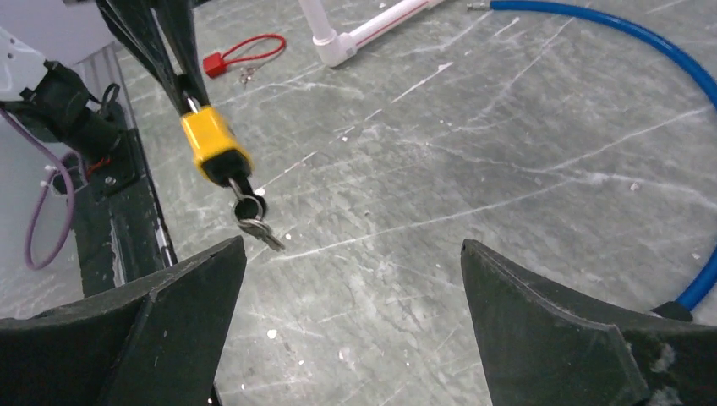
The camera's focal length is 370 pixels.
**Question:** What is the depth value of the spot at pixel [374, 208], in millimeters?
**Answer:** 413 mm.

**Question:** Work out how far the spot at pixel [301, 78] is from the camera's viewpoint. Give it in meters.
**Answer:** 0.545 m.

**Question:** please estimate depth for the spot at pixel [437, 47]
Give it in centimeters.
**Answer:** 50.4 cm.

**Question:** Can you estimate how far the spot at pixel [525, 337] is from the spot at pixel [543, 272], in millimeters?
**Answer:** 281 mm.

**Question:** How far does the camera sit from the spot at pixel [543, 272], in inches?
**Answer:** 13.3 in.

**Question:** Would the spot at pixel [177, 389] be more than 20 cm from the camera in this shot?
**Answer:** No.

